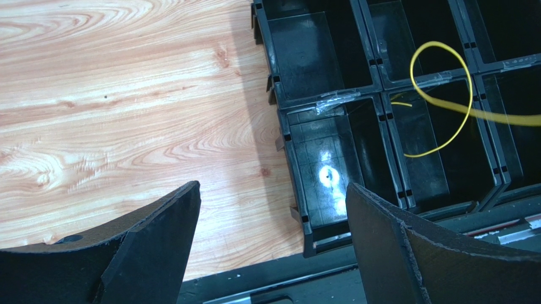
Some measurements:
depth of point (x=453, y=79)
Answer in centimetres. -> It's roughly 32.1 cm from the lens.
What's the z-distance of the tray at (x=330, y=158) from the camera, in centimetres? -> Maybe 38.0 cm.
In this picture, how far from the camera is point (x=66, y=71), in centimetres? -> Somewhere near 36.1 cm.
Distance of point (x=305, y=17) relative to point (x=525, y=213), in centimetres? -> About 43.9 cm.
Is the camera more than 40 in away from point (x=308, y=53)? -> nope
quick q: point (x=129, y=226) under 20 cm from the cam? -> yep
